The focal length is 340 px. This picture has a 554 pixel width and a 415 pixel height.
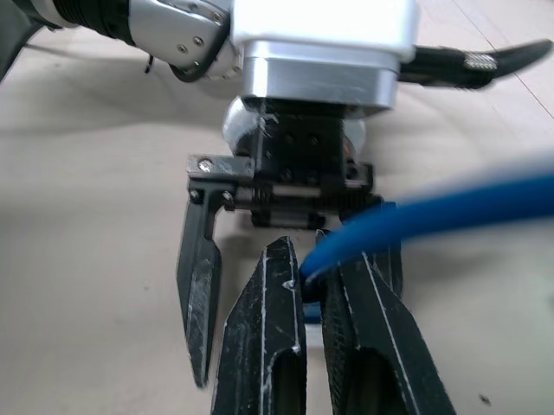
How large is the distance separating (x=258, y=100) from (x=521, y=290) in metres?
0.15

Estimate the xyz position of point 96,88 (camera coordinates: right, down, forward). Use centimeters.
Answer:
(-12.4, -8.4, 24.0)

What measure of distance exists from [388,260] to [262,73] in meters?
0.08

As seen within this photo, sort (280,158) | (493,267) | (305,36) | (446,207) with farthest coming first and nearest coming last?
(493,267) → (280,158) → (305,36) → (446,207)

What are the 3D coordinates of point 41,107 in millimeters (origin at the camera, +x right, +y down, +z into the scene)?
(-155, -67, 227)

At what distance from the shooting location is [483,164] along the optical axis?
0.694ft

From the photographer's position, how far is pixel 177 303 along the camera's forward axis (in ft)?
0.49

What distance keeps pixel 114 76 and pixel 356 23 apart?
21.8 cm

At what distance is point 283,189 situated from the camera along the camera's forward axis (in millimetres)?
130

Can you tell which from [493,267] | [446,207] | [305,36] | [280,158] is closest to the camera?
[446,207]

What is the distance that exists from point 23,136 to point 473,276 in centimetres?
26.9

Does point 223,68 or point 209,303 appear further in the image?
point 223,68

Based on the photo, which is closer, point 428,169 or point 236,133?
point 236,133

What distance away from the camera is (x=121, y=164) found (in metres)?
0.20

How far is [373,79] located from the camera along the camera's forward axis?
92mm

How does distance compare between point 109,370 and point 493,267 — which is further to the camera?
point 493,267

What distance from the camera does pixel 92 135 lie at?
0.21 metres

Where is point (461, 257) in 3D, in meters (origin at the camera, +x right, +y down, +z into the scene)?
(0.095, 0.025, 0.170)

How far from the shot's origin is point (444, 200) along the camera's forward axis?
0.05 metres

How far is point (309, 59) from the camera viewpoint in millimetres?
90

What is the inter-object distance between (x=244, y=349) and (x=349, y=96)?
0.231 ft

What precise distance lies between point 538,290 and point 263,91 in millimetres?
163

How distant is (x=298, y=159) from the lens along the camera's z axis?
12.3 centimetres
